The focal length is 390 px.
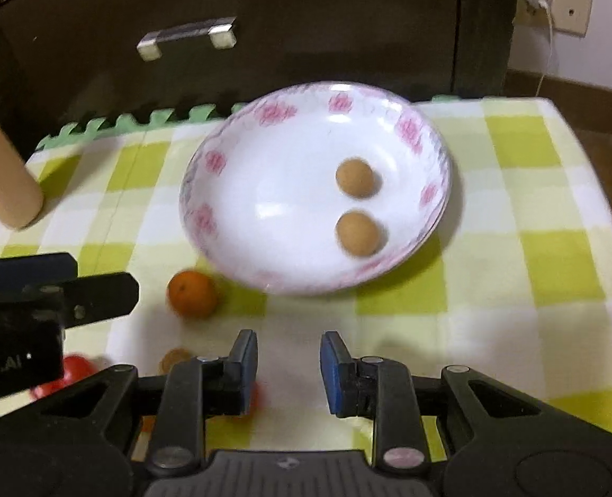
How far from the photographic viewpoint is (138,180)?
0.332 metres

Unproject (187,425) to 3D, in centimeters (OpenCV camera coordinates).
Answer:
(-2.1, 3.3, 6.5)

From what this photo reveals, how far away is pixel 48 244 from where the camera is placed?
0.306 meters

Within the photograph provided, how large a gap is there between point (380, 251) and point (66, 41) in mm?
367

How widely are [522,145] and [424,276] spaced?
14.8 centimetres

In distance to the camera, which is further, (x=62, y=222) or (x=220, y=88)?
(x=220, y=88)

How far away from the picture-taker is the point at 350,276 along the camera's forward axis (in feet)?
0.733

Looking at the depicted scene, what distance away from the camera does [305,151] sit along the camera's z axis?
30.7 cm

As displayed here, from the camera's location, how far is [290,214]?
0.914ft

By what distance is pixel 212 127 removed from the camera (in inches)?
13.90

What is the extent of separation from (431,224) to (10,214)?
36.6cm

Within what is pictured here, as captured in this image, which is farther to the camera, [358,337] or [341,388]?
[358,337]

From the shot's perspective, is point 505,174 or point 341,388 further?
point 505,174

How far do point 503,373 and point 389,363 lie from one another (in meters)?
0.144

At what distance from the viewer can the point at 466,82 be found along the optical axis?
308mm

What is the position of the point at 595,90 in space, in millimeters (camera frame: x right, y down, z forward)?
(619, -332, 619)

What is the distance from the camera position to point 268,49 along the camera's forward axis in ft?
1.033
